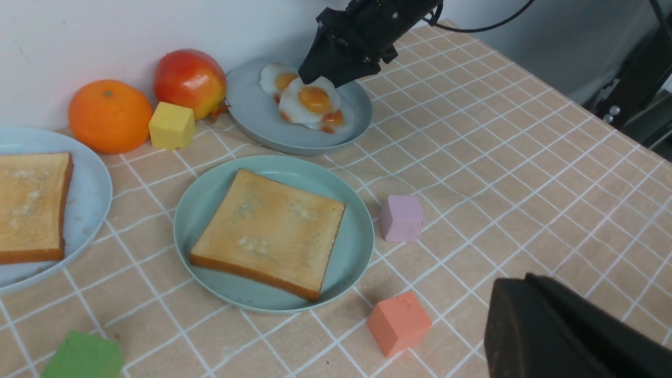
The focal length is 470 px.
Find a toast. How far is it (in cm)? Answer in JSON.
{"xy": [266, 239], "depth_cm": 43.6}
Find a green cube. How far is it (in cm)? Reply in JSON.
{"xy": [87, 357], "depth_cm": 32.7}
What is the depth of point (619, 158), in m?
0.732
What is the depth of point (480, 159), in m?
0.667
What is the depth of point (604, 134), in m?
0.778
